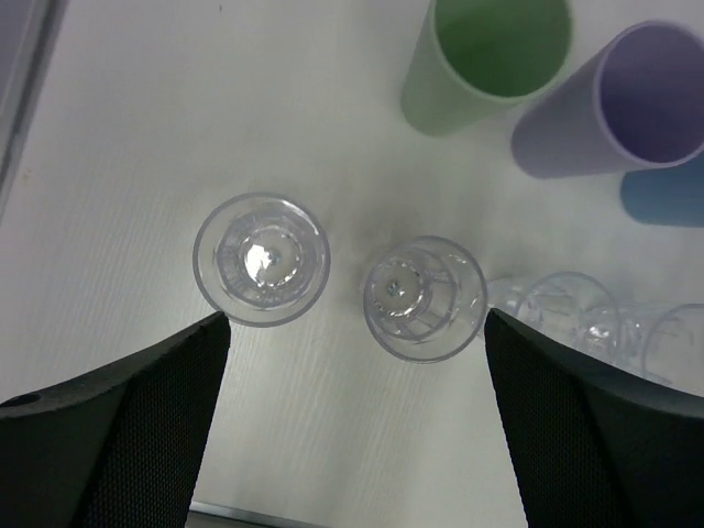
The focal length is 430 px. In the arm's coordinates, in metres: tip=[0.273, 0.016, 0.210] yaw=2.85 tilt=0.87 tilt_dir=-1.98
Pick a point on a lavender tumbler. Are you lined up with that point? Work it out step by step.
Lavender tumbler: pixel (627, 112)
Where the gripper would land if lowered vertically: (322, 283)
Gap right in the picture ≈ 0.226 m
Gap up in the picture ≈ 0.128 m
Picture right, in the arm's axes = (cos(yaw), sin(yaw)) = (cos(2.85), sin(2.85)) = (-0.958, 0.287)
Picture up, in the arm's axes = (-sin(yaw), cos(yaw)) = (-0.287, -0.958)
Move = gap right * picture right + gap up * picture up = 0.226 * (-0.958, 0.287) + 0.128 * (-0.287, -0.958) = (-0.253, -0.058) m
Goal = tip + move = (0.273, 0.016) + (-0.253, -0.058) = (0.020, -0.042) m
Length of the move = sqrt((-0.253)^2 + (-0.058)^2) = 0.260 m
Lined up (within 0.02 m)? 0.260 >= 0.02, so no
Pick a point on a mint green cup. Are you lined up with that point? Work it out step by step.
Mint green cup: pixel (487, 55)
Where the gripper would land if lowered vertically: (322, 283)
Gap right in the picture ≈ 0.120 m
Gap up in the picture ≈ 0.170 m
Picture right, in the arm's axes = (cos(yaw), sin(yaw)) = (cos(2.85), sin(2.85)) = (-0.958, 0.287)
Picture up, in the arm's axes = (-sin(yaw), cos(yaw)) = (-0.287, -0.958)
Move = gap right * picture right + gap up * picture up = 0.120 * (-0.958, 0.287) + 0.170 * (-0.287, -0.958) = (-0.164, -0.128) m
Goal = tip + move = (0.273, 0.016) + (-0.164, -0.128) = (0.109, -0.112) m
Length of the move = sqrt((-0.164)^2 + (-0.128)^2) = 0.208 m
Lined up (within 0.02 m)? 0.208 >= 0.02, so no
